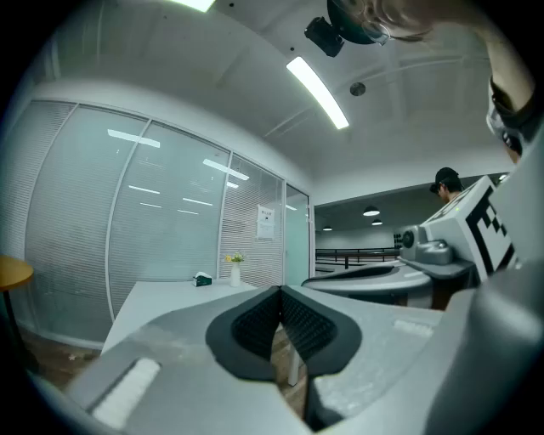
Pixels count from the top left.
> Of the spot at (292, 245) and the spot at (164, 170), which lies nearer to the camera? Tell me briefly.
Pretty sure it's the spot at (164, 170).
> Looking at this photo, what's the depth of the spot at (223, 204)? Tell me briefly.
1.4 m from the camera.
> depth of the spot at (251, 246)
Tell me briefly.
1.6 m or so.
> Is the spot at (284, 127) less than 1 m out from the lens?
no
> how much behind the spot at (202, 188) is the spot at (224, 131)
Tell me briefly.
Around 0.2 m deeper.
